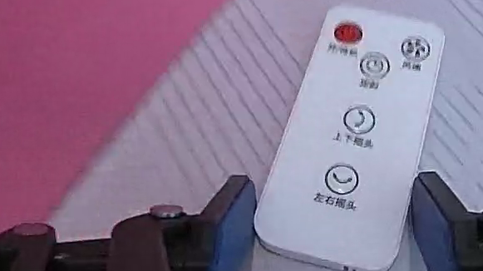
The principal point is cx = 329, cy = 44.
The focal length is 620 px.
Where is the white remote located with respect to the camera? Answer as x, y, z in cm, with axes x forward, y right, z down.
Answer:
(17.6, 0.6, 2.5)
